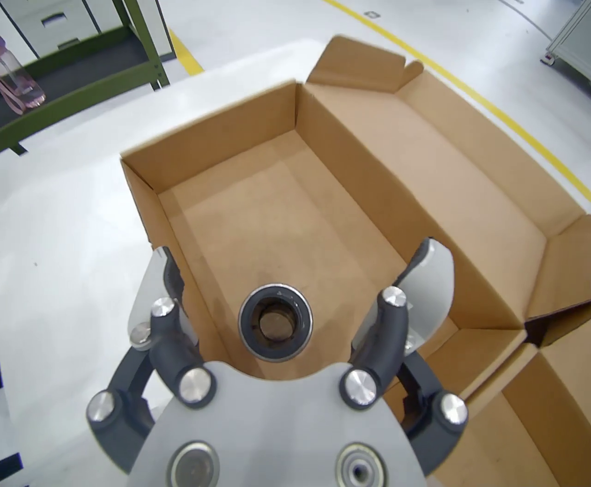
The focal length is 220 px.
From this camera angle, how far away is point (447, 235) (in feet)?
0.56

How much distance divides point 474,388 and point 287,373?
139mm

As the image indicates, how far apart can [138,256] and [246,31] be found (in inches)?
84.48

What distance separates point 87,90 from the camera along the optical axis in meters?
0.61

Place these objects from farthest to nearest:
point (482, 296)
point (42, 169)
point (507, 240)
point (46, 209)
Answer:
point (42, 169) > point (46, 209) > point (507, 240) > point (482, 296)

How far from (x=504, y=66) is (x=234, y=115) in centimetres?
237.2

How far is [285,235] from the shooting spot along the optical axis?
0.25 metres

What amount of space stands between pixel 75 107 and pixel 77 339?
29.62 inches

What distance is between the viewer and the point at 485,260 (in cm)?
16.7

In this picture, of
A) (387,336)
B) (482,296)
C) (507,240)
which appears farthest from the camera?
(507,240)

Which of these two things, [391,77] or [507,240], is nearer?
[507,240]

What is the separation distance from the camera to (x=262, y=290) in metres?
0.16

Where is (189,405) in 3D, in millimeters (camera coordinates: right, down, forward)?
(-23, 42, 53)

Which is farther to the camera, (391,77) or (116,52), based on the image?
(116,52)

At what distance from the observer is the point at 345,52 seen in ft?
0.80

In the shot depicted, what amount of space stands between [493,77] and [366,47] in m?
1.98

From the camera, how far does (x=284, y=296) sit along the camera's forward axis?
0.15 metres

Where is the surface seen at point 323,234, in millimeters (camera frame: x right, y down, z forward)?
(44, -2, 245)

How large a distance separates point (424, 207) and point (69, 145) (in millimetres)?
473

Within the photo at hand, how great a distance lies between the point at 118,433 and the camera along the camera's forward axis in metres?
0.06

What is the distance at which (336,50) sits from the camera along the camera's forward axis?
0.24 meters

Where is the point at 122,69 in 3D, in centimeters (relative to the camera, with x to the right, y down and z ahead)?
(-53.1, -55.5, 69.6)

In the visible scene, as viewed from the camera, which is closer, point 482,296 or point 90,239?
point 482,296
